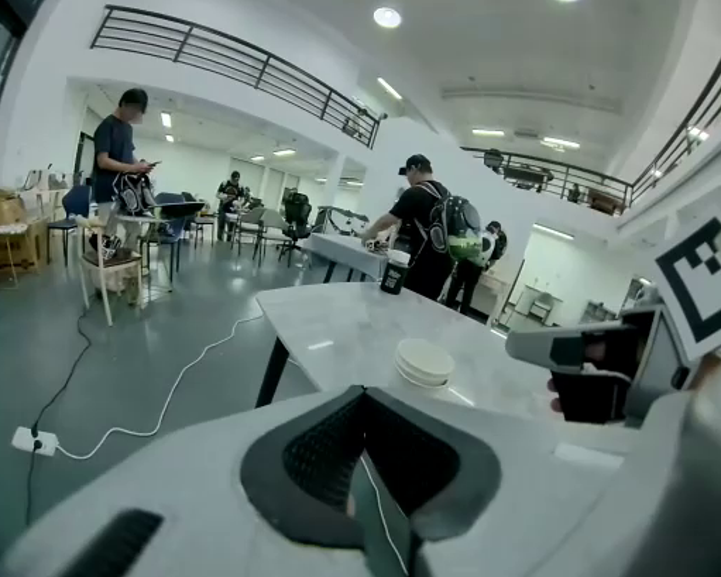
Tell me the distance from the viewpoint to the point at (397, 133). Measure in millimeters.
~4270 mm.
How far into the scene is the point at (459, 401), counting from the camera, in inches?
~12.6 in.
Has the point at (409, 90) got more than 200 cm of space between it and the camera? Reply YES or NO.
YES.
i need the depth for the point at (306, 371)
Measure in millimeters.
~310 mm.
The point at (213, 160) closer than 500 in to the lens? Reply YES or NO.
YES.
